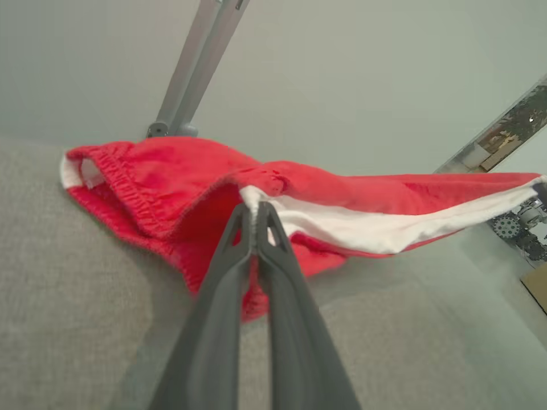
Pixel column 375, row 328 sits 0.29 m from the camera.
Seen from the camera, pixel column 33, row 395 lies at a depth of 0.12 m.
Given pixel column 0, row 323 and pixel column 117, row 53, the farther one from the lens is pixel column 117, row 53.
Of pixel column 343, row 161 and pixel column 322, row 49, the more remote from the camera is pixel column 343, row 161.
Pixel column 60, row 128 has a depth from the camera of 0.40 m.
